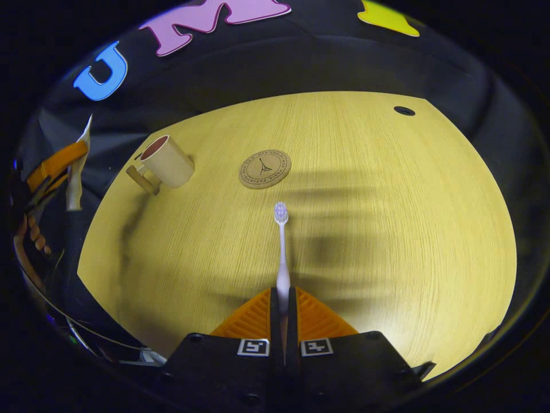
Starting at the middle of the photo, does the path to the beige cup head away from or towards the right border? away from
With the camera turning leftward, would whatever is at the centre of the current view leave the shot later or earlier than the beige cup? earlier
